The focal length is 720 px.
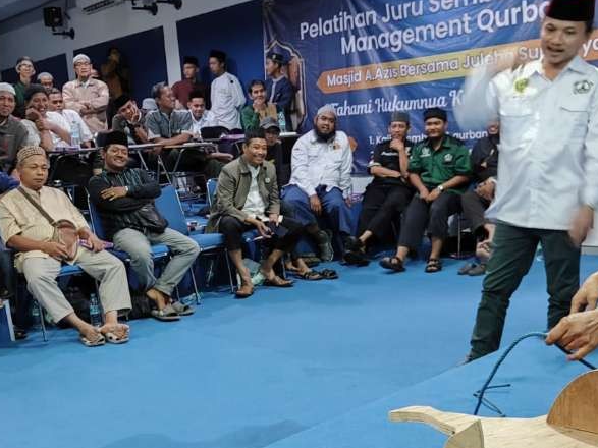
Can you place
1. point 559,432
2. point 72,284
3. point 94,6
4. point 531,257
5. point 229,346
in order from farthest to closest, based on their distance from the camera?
1. point 94,6
2. point 72,284
3. point 229,346
4. point 531,257
5. point 559,432

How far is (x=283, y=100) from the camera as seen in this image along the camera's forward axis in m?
8.53

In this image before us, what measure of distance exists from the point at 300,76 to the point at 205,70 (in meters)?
1.74

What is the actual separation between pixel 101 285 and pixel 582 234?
9.99 feet

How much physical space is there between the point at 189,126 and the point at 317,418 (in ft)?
18.5

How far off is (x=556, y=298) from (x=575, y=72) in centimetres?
92

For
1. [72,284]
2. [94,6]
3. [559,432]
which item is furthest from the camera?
[94,6]

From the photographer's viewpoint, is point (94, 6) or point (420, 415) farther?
point (94, 6)

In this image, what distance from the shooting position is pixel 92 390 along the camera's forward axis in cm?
349

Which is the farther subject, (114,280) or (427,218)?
(427,218)

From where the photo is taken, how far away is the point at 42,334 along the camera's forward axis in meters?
4.71

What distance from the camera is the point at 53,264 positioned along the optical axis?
454 centimetres

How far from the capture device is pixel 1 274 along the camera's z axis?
4641mm

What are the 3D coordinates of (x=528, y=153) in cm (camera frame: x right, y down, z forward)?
(94, -29, 304)

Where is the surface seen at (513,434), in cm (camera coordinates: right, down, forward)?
(34, 34, 114)

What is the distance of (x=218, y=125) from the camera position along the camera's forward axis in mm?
9059

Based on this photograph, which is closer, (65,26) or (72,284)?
(72,284)

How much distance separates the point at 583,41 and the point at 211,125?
6592mm

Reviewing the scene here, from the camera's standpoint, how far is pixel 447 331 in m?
4.16

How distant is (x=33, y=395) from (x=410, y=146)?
4.52 metres

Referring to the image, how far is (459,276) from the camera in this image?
5.70 m

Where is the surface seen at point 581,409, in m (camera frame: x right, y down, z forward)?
(0.45, 0.30, 1.15)

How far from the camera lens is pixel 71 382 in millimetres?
3647
